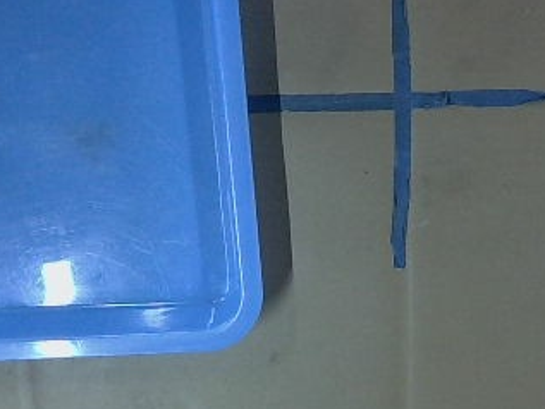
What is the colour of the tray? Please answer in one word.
Blue
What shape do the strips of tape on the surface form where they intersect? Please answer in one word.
Cross
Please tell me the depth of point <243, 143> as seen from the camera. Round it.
46 cm
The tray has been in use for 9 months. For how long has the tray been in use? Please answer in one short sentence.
The tray has been in use for 9 months.
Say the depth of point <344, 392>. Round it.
51 cm
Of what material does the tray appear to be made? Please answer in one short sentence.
The tray appears to be made of plastic.
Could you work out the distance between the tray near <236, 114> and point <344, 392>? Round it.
19 cm
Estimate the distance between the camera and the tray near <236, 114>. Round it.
46 cm
